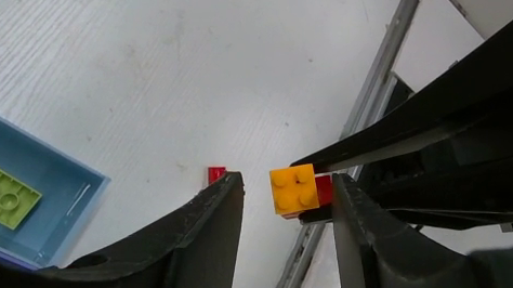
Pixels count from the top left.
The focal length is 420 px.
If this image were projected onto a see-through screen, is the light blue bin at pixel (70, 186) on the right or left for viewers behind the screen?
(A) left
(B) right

B

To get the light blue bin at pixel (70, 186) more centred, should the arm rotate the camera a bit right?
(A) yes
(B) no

B

